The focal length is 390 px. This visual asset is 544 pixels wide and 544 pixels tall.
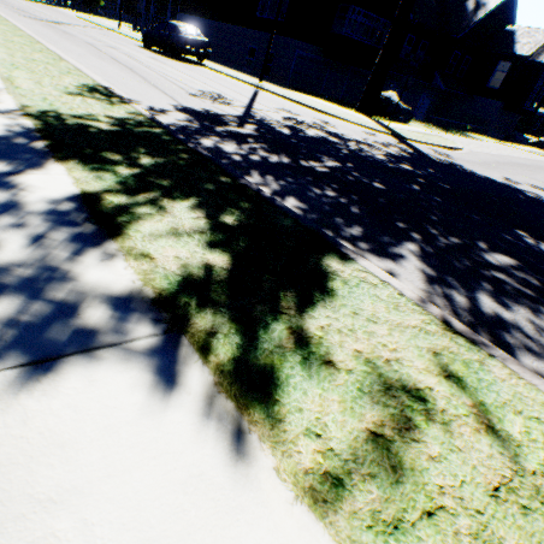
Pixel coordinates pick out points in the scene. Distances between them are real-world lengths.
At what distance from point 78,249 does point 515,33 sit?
142 ft

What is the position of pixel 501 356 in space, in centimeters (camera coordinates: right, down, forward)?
(156, 58, 285)

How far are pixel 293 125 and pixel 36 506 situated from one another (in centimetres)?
1008

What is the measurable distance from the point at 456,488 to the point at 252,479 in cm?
92

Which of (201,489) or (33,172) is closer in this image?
(201,489)

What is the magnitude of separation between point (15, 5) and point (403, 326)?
35293mm

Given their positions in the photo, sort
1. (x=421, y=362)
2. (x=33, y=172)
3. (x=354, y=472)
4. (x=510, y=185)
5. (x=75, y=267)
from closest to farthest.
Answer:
(x=354, y=472), (x=75, y=267), (x=421, y=362), (x=33, y=172), (x=510, y=185)

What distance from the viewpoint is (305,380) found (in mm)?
2042

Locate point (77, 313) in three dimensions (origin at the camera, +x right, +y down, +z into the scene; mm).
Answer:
(-1030, 220, 1939)

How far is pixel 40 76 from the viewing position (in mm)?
6687

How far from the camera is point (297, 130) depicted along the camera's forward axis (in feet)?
31.6

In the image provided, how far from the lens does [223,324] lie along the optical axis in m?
2.22

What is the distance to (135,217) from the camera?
3.03 m

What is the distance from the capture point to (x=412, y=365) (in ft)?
8.04

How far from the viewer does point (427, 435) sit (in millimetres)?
1994

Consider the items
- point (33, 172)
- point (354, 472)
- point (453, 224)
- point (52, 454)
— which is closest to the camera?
point (52, 454)

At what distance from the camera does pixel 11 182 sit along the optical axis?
9.63ft

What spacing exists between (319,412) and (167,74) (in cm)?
1402

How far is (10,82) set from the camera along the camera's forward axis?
570 centimetres

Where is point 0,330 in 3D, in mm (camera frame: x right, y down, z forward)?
(-1279, 276, 1690)

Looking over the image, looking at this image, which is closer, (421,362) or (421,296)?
(421,362)

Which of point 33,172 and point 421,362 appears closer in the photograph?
point 421,362

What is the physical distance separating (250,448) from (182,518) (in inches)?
15.5
